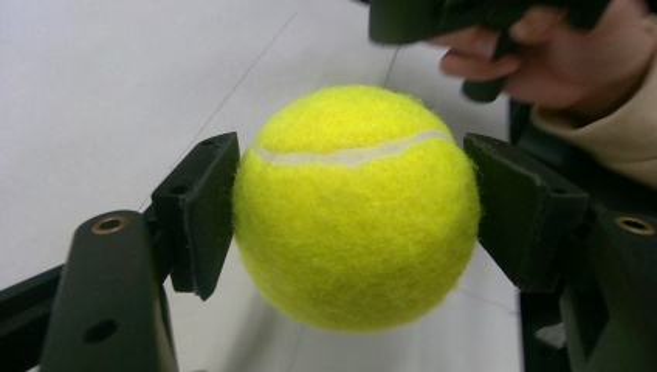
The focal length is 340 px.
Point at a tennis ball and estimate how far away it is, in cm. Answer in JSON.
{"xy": [357, 199], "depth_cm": 5.7}
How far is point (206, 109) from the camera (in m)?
0.204
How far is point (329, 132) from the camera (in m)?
0.062
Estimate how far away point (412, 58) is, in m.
0.300
